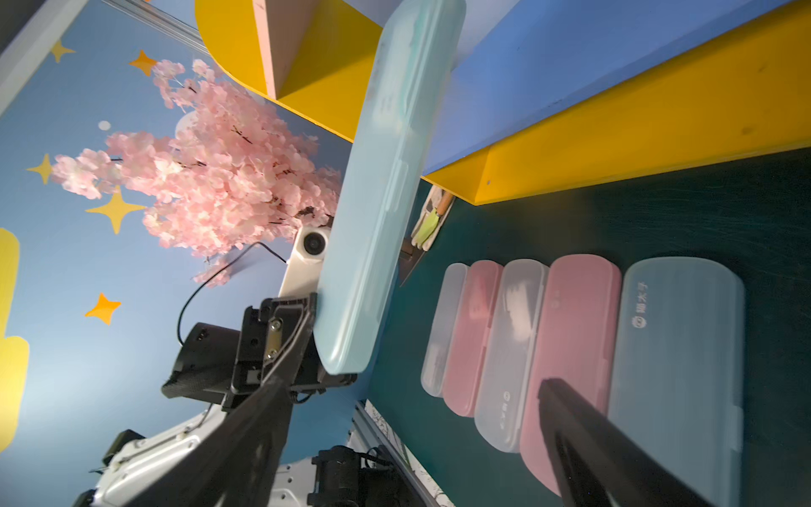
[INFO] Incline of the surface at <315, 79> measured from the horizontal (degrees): 89 degrees
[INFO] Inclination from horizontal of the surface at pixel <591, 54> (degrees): 2 degrees
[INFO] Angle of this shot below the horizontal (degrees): 22 degrees
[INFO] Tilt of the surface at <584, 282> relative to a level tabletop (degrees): 4 degrees
